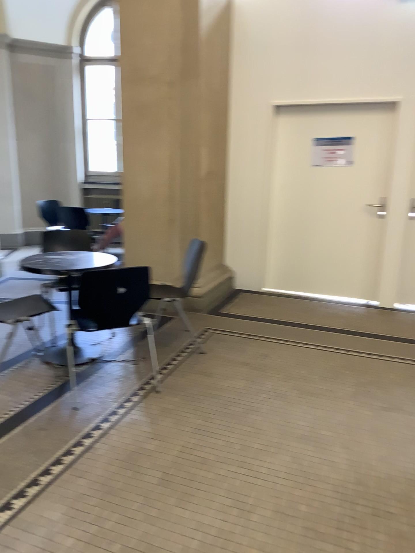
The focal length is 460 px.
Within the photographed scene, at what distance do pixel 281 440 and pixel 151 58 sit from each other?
3.26 m

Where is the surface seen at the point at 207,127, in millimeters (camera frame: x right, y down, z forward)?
(-8, -1360, 4238)

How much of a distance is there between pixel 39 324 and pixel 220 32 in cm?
304

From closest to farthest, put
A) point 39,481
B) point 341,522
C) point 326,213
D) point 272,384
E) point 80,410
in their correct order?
1. point 341,522
2. point 39,481
3. point 80,410
4. point 272,384
5. point 326,213

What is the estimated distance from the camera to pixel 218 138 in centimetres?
438

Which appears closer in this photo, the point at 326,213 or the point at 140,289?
the point at 140,289

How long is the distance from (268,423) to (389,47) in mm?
3650

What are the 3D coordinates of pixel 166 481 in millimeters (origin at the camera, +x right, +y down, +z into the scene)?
(-187, 922, 2047)

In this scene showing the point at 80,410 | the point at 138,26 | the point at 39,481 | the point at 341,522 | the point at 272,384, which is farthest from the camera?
the point at 138,26

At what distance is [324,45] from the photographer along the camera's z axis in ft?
14.6

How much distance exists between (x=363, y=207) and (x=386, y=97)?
106cm

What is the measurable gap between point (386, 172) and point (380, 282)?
3.64 ft

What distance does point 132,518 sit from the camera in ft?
6.00

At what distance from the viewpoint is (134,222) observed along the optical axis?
4.41 meters

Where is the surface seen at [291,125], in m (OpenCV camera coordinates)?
(0.87, -1.56, 4.79)

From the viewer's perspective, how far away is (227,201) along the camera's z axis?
4930 mm

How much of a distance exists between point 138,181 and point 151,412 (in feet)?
7.76

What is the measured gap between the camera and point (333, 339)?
3.79 meters

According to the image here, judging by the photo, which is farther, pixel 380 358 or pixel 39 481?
pixel 380 358

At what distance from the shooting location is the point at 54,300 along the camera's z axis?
9.30ft

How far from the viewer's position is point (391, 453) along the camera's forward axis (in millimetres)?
2281

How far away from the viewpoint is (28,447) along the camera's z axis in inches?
89.7

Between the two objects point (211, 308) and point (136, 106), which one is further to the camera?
point (211, 308)
